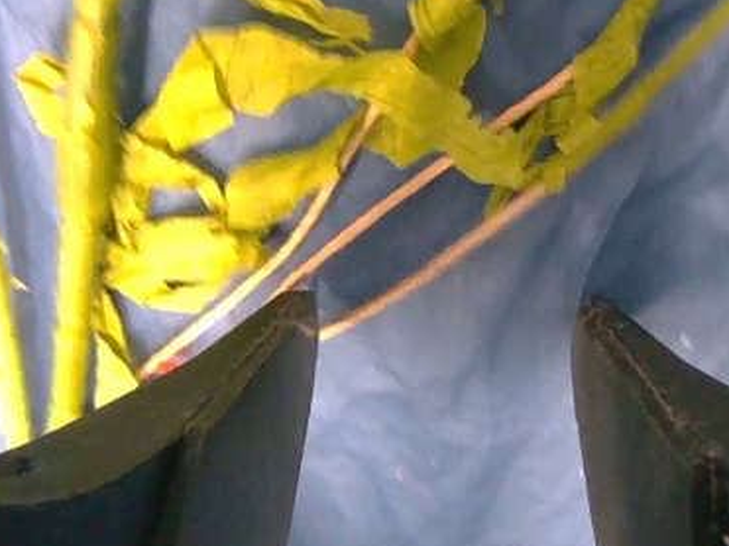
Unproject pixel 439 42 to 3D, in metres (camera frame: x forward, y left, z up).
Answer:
(0.112, -0.010, 0.031)

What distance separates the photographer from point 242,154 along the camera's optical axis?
5.31 inches

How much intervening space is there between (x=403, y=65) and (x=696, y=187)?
48mm

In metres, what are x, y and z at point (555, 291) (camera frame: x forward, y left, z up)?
(0.139, -0.032, -0.003)

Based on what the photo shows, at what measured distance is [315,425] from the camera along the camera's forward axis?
0.173m

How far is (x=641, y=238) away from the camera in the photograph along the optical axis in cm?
13.0

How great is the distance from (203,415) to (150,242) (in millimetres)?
59

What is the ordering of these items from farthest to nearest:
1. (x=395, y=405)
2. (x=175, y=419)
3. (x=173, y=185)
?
(x=395, y=405) → (x=173, y=185) → (x=175, y=419)

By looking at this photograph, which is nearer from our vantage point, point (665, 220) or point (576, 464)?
point (665, 220)

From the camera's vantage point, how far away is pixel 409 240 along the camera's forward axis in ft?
0.455

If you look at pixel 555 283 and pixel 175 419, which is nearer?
pixel 175 419

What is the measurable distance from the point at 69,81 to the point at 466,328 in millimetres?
75

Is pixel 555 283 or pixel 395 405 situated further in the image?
pixel 395 405

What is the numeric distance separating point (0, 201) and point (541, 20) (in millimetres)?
100

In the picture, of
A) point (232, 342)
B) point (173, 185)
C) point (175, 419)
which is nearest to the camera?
point (175, 419)

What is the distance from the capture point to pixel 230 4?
12.0cm

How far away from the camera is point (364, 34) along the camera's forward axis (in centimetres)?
11.7

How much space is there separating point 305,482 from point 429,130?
95mm

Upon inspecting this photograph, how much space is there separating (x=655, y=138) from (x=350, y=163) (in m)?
0.046

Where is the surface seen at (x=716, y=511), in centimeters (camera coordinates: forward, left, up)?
(6.6, -2.8, -1.9)

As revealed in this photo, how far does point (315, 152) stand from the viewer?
0.131 meters

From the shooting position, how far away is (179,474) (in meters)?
0.081

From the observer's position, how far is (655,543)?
8.8 cm
